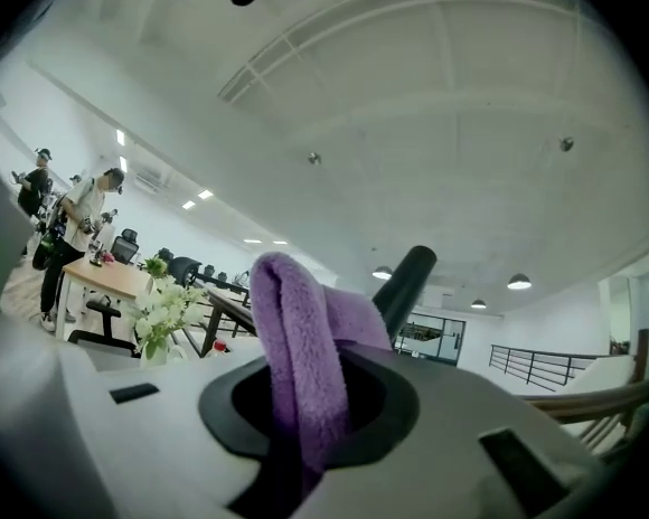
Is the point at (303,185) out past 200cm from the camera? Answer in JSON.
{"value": true}
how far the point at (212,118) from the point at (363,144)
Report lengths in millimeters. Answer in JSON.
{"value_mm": 2264}
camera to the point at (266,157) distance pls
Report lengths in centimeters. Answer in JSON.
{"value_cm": 240.8}
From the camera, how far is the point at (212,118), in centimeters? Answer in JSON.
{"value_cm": 164.1}
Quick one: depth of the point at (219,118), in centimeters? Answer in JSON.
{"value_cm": 171.5}
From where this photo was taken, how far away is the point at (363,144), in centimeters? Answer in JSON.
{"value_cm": 227.1}
